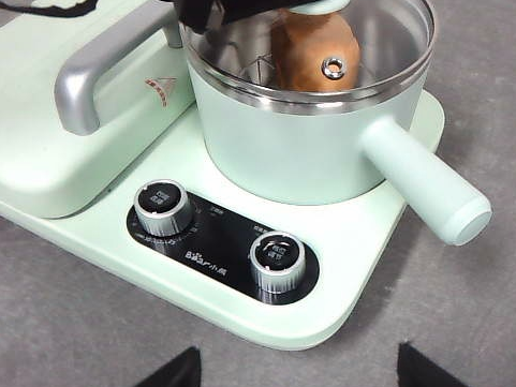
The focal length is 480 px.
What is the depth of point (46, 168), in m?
0.301
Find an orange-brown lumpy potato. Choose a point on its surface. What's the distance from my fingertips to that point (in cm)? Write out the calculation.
Where the fingertips would meet: at (302, 362), depth: about 12.3 cm
Orange-brown lumpy potato: at (313, 48), depth: about 29.7 cm
Ahead = object depth - fingertip depth = 29.7 - 12.3 = 17.4 cm
Right of the fingertips: about 0.8 cm
Down from the fingertips: about -15.0 cm
Distance = sqrt(ahead^2 + right^2 + down^2) = sqrt(17.4^2 + 0.8^2 + (-15.0)^2) = 23.0 cm
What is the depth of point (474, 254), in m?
0.375
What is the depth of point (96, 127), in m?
0.317
